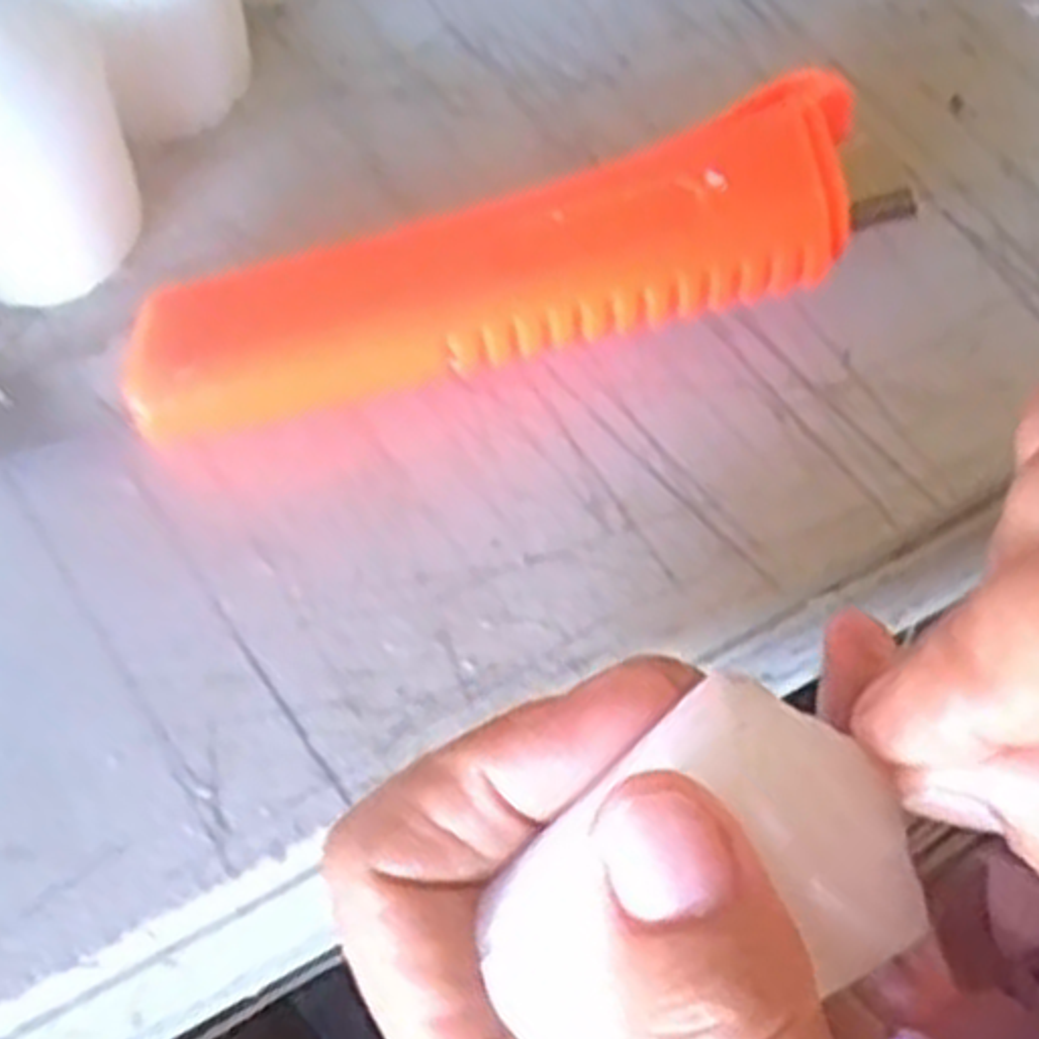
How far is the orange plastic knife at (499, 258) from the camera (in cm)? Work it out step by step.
Edges: (126, 409), (843, 167)
True span across the line of sight ≈ 12.9 cm
Apparent span = √((843 − 126)² + (409 − 167)²) = 757 px
Focal length ≈ 1530 px
Distance from the camera = focal length × true span / apparent span = 1530 × 12.9 / 757 = 26.1 cm
